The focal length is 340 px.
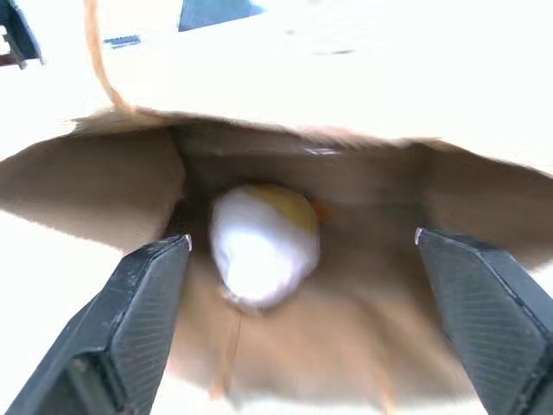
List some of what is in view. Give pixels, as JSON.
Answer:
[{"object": "white-and-yellow egg plush", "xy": [264, 242]}]

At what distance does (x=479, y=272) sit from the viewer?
0.065 metres

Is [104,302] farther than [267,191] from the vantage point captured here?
No

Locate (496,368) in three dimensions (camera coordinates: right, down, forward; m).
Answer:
(0.040, 0.029, 0.060)

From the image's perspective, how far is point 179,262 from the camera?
84mm

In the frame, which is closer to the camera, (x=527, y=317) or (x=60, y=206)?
(x=527, y=317)

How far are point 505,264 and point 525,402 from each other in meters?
0.026

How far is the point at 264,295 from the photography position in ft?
0.509

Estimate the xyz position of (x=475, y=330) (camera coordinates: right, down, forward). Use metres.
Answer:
(0.040, 0.025, 0.066)

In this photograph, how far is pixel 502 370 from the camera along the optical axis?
5.9 cm

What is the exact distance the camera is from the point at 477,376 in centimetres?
6.6

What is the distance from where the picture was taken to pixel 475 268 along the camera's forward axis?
66 mm

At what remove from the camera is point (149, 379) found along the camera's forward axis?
0.062 metres

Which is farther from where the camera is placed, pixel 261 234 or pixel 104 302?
pixel 261 234

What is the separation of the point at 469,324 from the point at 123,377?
65 millimetres

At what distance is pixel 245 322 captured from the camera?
0.531 feet

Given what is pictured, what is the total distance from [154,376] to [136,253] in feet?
0.080
